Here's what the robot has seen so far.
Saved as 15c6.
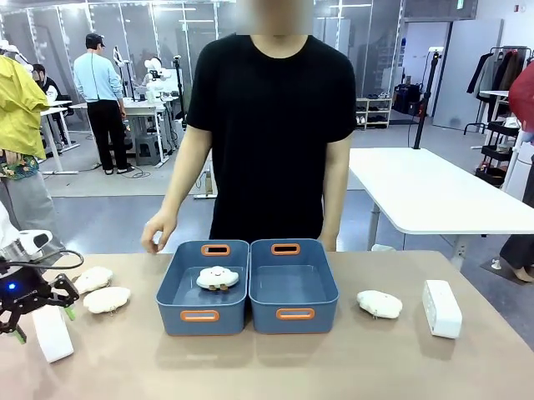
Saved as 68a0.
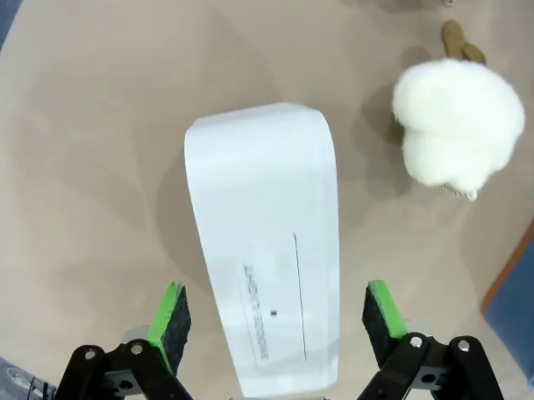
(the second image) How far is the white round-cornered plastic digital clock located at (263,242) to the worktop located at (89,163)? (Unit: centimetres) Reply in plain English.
Close to 11.4 cm.
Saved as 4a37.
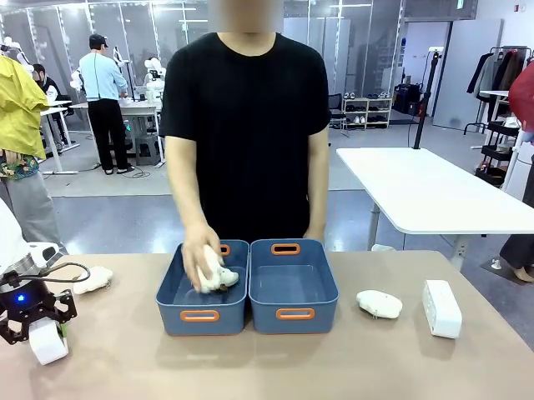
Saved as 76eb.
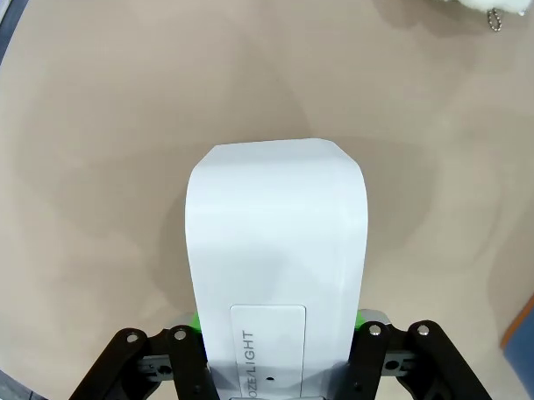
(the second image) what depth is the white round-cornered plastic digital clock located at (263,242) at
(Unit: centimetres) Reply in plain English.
The depth is 10.1 cm.
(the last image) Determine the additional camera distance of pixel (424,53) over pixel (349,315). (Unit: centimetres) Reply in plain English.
That's about 4.0 cm.
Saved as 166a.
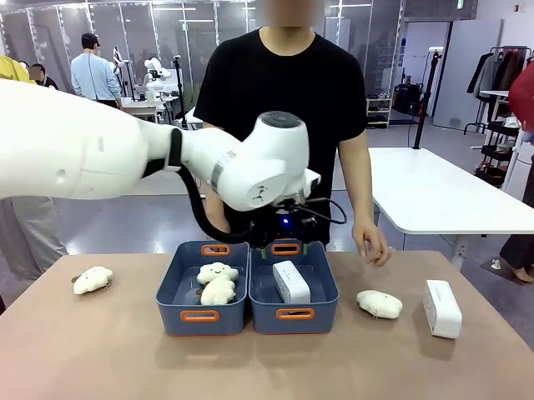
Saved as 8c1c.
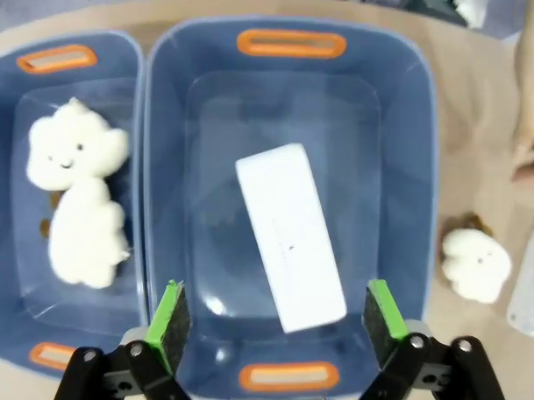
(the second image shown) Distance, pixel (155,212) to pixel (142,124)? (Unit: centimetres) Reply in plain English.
Estimated: 4.9 cm.
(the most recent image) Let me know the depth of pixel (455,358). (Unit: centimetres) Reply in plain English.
Roughly 7.9 cm from the viewpoint.
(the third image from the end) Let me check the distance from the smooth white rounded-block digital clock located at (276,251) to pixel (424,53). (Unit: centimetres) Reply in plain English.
I'd say 12.3 cm.
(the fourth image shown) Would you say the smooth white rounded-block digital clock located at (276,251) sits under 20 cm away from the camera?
Yes.
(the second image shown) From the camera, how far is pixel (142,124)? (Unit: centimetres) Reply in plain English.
It's about 15.1 cm away.
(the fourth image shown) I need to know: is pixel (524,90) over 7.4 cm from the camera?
Yes.
